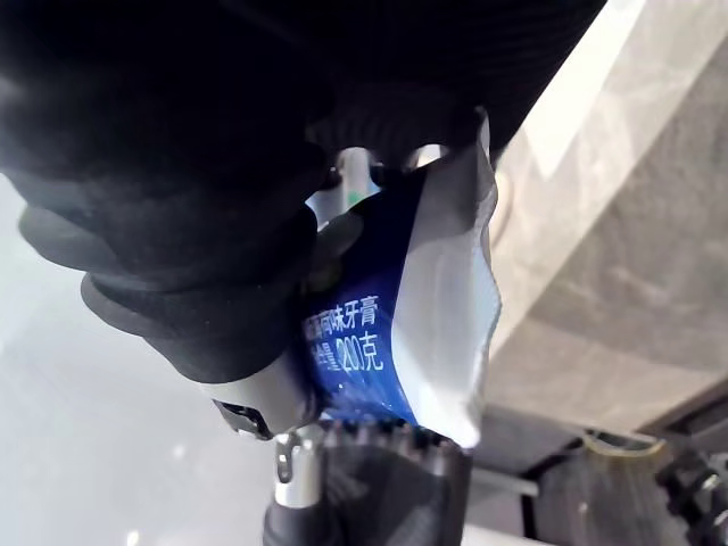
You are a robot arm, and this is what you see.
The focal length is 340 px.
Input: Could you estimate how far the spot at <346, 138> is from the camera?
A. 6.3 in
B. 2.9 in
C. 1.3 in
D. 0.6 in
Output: B
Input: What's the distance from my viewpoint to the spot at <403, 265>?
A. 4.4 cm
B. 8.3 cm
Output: B
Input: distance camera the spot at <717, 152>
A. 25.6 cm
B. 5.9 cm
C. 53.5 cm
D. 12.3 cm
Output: D
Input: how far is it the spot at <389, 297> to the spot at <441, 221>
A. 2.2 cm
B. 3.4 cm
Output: A
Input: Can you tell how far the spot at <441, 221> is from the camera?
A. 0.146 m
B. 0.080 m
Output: B
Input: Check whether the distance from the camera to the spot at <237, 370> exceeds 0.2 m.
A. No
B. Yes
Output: A
